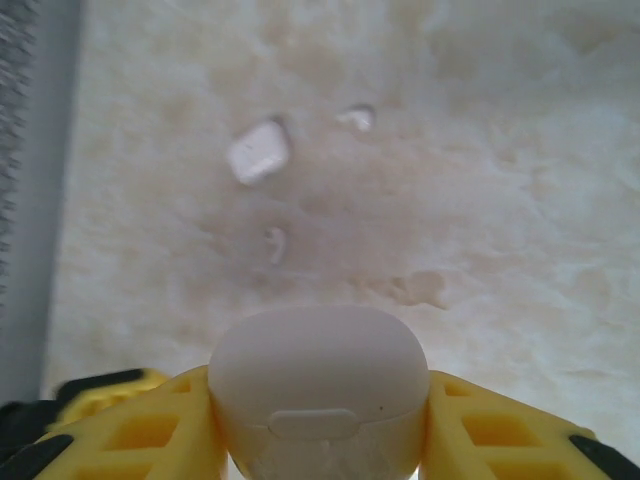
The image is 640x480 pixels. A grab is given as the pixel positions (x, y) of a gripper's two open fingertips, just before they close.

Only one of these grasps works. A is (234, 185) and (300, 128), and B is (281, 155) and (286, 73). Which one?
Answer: A

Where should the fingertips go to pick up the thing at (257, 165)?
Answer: [[265, 114], [267, 193]]

